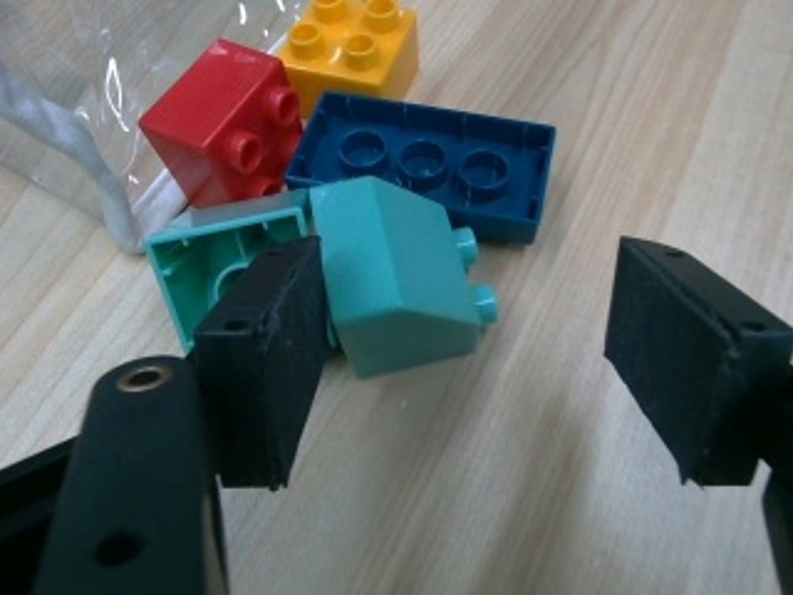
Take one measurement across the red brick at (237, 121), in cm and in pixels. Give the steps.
Actual size ≈ 3.6 cm
Endpoints: (167, 168), (292, 86)
Size in pixels = √((292 - 167)² + (168 - 86)²) = 149 px
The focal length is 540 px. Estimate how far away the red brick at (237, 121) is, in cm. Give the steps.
Depth = focal length · actual size / size in pixels = 540 · 3.6 / 149 = 13.0 cm
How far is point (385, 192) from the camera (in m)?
0.11
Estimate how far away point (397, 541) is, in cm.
10.9
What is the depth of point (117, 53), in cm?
17.8
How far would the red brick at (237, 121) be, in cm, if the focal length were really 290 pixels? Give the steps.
Depth = focal length · actual size / size in pixels = 290 · 3.6 / 149 = 7.0 cm
